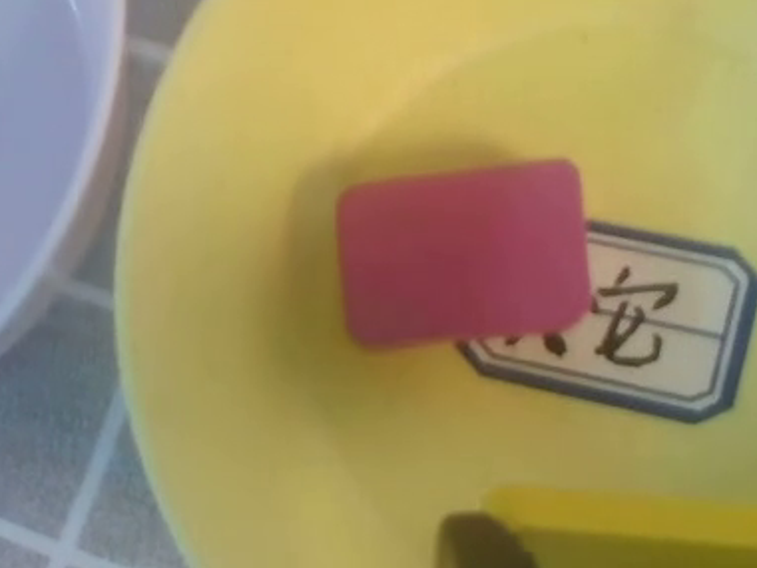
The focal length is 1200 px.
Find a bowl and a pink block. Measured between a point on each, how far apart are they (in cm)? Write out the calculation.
Bowl: pixel (259, 481), depth ≈ 15.8 cm
Pink block: pixel (463, 252), depth ≈ 16.5 cm
Offset in the image plane ≈ 4.2 cm
Depth offset = 16.5 - 15.8 = 0.7 cm
Total distance = √(offset in the image plane² + depth offset²) = √(4.2² + 0.7²) = 4.3 cm
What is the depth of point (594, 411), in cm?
17.2
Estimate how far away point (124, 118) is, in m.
0.18
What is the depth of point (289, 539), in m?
0.16
